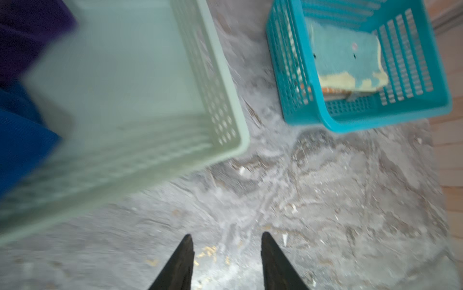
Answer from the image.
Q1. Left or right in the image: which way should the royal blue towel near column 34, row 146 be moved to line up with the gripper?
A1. right

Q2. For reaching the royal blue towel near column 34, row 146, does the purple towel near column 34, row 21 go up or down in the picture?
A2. down

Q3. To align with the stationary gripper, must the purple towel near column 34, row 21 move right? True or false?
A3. True

